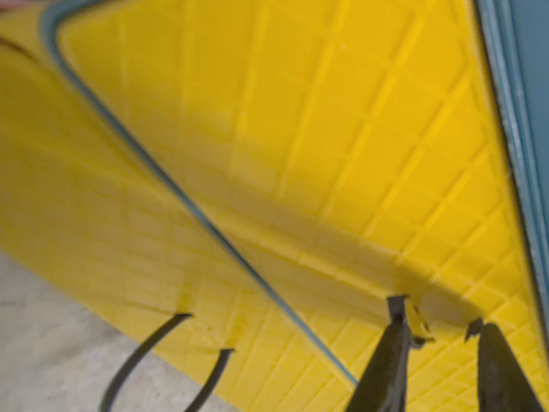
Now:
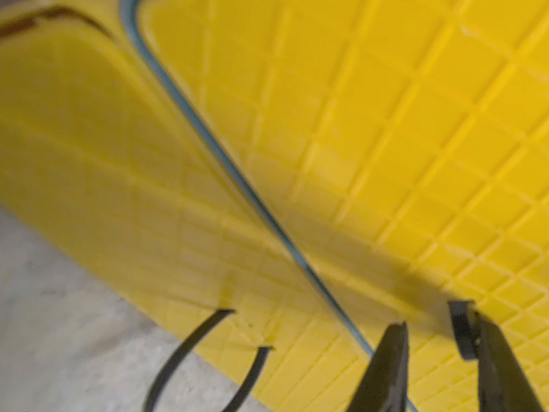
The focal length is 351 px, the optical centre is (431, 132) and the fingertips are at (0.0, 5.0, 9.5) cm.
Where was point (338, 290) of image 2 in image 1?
[284, 289]
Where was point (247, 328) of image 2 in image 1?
[207, 331]
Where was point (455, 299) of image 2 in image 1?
[392, 295]
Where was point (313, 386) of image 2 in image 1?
[278, 386]
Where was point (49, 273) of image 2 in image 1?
[8, 286]
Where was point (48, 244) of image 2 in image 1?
[6, 257]
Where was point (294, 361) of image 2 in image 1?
[255, 361]
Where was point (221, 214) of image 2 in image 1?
[163, 221]
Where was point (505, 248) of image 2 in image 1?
[426, 243]
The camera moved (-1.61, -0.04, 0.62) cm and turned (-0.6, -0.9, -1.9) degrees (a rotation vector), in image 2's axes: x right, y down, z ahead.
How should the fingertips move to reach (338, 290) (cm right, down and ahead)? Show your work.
In image 1: (284, 289)
Lens distortion: small
Corrected for the turn = (284, 289) rotated by (0.6, 0.9, 1.9) degrees = (286, 279)
Shift in x = 286 - 338 = -52 px
Pixels from centre = 286 - 431 = -145 px
Depth = (focal length * move right - pixels from centre * move ahead) / shift = (351 * (-1.61) - (-145) * 0.62) / (-52) = (-565.11 - (-89.9)) / (-52) = -475.21 / (-52) = 9.1 cm
Right of the camera ~ -2.4 cm
Down from the camera ~ 3.8 cm
Offset = (right, down, depth) - fingertips = (-2.4, 3.8, 9.1) - (0.0, 5.0, 9.5) = (-2.4, -1.2, -0.4) cm
Between the fingers? maybe
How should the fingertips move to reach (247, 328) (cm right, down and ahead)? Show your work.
In image 1: (207, 331)
Lens distortion: small
Corrected for the turn = (207, 331) rotated by (0.6, 0.9, 1.9) degrees = (210, 317)
Shift in x = 210 - 247 = -37 px
Pixels from centre = 210 - 431 = -221 px
Depth = (focal length * move right - pixels from centre * move ahead) / shift = (351 * (-1.61) - (-221) * 0.62) / (-37) = (-565.11 - (-137.02)) / (-37) = -428.09 / (-37) = 11.6 cm
Right of the camera ~ -6.1 cm
Down from the camera ~ 6.1 cm
Offset = (right, down, depth) - fingertips = (-6.1, 6.1, 11.6) - (0.0, 5.0, 9.5) = (-6.1, 1.1, 2.1) cm
Between the fingers? no
